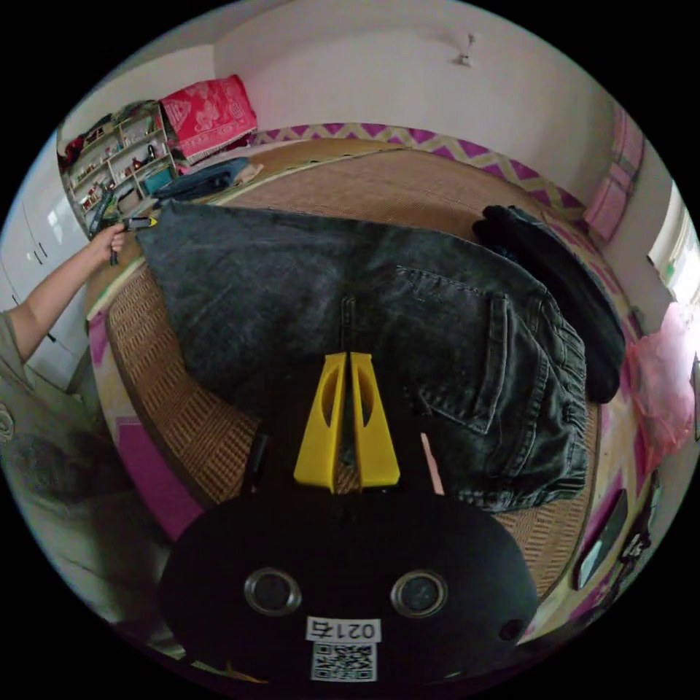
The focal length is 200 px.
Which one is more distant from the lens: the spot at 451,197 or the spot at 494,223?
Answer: the spot at 451,197
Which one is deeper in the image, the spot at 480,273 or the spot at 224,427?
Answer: the spot at 480,273
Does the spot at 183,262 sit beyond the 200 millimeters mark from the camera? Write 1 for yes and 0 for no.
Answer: 1
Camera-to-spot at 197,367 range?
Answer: 216 millimeters
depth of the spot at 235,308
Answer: 247 millimeters
